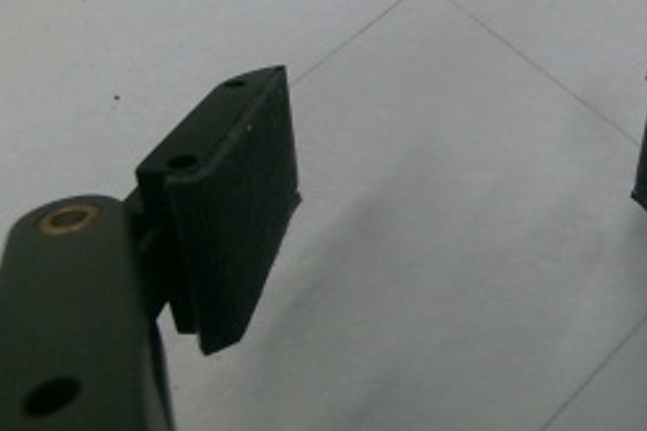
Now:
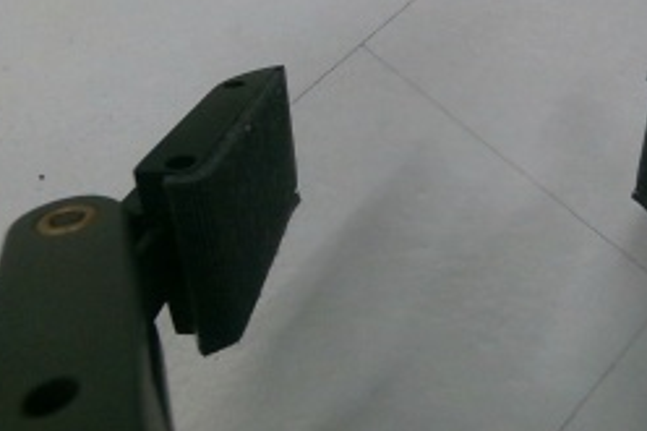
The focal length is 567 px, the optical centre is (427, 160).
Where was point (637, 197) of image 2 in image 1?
on the gripper
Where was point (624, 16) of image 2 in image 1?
out of view
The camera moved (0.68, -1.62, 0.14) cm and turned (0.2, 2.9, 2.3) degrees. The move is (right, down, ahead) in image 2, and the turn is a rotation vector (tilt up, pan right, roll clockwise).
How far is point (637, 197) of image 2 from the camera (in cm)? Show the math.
Same point in image 1: it moves with the camera, so can't triangulate
Estimated depth ~ 11.6 cm
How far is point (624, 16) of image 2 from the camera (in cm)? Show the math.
Same point in image 1: out of view, so can't triangulate
Estimated depth ~ 14.2 cm
